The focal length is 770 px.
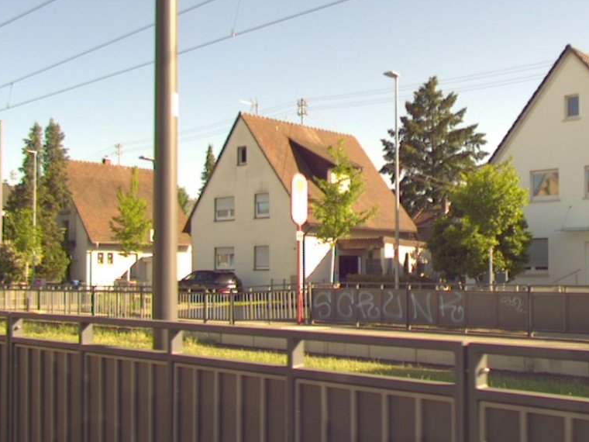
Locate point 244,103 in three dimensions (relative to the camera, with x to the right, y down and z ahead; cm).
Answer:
(-274, -628, 4321)

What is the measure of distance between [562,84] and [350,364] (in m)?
21.2

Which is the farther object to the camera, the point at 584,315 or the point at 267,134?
the point at 267,134

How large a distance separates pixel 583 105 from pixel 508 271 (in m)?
7.19

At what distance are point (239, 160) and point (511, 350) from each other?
32.0m

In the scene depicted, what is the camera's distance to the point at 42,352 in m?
14.4

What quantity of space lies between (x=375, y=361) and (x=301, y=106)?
116 ft

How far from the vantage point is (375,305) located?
1689 cm

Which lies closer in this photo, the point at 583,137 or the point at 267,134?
the point at 583,137

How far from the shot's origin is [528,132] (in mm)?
30092

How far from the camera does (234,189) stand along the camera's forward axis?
4228cm

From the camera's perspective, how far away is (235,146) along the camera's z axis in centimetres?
4239

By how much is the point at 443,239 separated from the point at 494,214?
23.2 m

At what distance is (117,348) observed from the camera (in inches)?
602

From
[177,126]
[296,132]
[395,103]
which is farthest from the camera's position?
[296,132]

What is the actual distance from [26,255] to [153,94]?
40651 mm

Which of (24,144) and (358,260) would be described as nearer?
(358,260)

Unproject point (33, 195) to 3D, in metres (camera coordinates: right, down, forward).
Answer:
(-15.52, -1.46, 47.25)

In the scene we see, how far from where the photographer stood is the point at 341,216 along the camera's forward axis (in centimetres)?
2592

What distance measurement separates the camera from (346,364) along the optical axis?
11557mm

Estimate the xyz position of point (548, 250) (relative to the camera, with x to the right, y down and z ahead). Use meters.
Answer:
(9.76, 1.11, 29.24)

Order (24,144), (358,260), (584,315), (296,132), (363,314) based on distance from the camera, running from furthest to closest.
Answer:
1. (24,144)
2. (296,132)
3. (358,260)
4. (363,314)
5. (584,315)

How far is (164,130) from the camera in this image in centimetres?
352
